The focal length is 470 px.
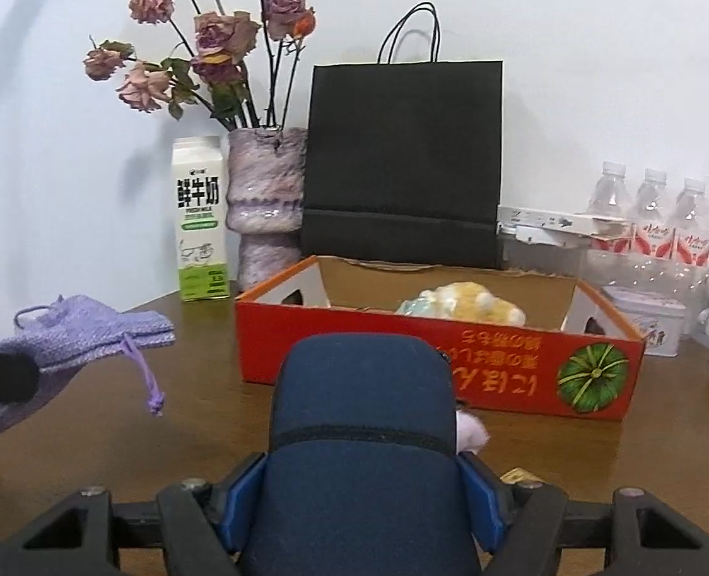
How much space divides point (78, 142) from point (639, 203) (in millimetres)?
1063

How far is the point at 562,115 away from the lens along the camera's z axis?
1.899ft

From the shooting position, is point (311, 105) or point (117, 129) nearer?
point (311, 105)

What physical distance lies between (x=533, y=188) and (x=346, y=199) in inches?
10.27

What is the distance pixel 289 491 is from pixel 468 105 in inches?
20.03

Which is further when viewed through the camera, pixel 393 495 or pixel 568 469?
pixel 568 469

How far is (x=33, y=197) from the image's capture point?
37.71 inches

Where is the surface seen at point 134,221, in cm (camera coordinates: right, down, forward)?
(-43.7, -14.2, 85.8)

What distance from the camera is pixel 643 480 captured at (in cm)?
24.5

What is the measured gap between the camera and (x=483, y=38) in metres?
0.590

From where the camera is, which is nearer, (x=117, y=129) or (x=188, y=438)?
(x=188, y=438)

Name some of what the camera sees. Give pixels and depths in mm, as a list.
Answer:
- navy zippered fabric case (362,433): 125 mm

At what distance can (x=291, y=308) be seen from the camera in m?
0.354

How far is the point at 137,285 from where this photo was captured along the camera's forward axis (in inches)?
34.90

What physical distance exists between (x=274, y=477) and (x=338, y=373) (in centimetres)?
4.5

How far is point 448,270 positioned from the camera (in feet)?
1.792

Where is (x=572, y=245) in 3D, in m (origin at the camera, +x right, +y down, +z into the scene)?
(0.252, -0.056, 0.503)

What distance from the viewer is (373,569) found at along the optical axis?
0.089 metres
